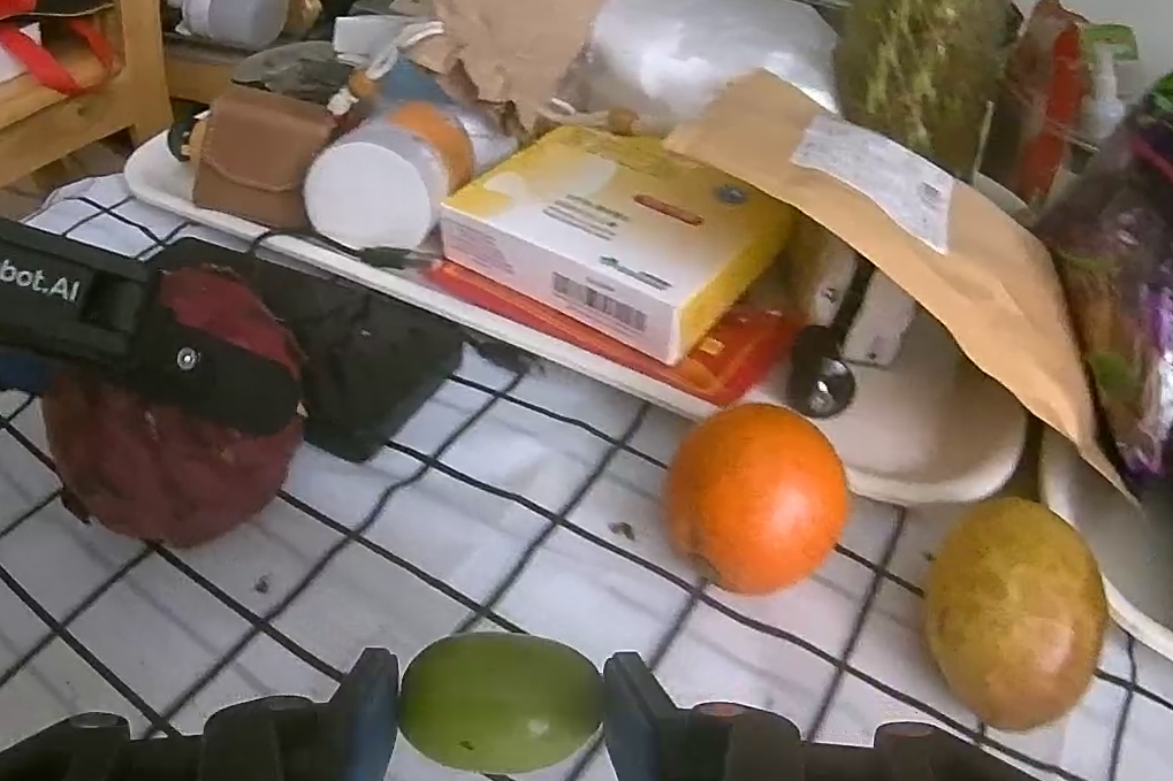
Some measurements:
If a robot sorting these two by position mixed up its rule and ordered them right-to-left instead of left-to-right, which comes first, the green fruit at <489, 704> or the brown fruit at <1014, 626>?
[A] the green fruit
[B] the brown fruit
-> [B] the brown fruit
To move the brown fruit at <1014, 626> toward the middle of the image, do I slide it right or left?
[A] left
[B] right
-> [A] left
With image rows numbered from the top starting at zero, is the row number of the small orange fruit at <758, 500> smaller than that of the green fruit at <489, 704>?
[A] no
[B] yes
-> [B] yes
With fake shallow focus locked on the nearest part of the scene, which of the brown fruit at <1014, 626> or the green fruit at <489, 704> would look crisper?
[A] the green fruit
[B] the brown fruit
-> [A] the green fruit
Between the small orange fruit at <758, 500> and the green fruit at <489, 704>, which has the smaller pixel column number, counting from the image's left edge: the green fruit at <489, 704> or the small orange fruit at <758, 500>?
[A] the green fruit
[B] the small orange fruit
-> [A] the green fruit
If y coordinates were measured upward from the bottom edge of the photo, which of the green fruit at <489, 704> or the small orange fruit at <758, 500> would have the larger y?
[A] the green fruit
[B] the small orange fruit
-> [B] the small orange fruit
